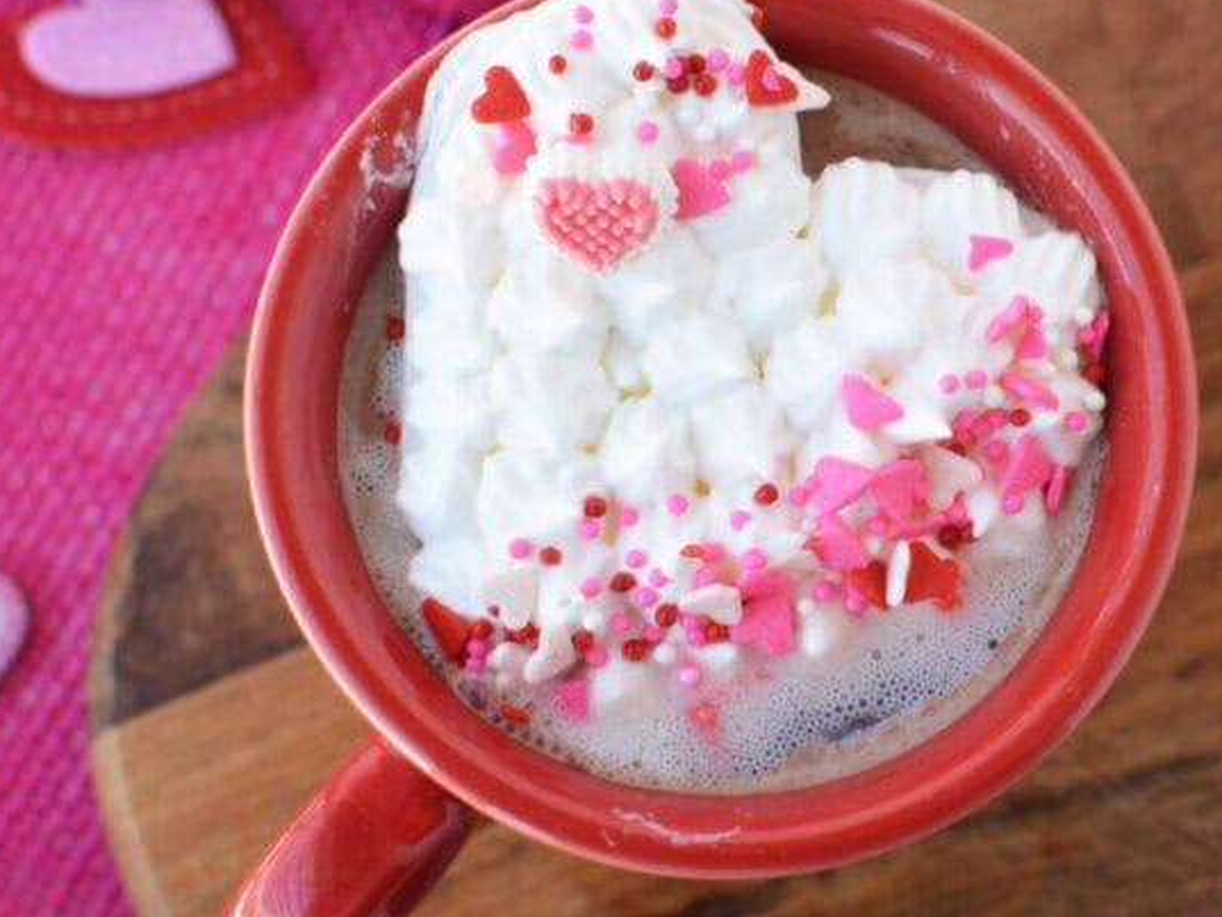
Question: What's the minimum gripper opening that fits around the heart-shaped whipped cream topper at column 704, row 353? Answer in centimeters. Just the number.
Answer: 6.8

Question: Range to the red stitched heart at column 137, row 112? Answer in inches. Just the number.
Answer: 15.3

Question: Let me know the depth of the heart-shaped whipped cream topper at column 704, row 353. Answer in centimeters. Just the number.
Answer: 30.1

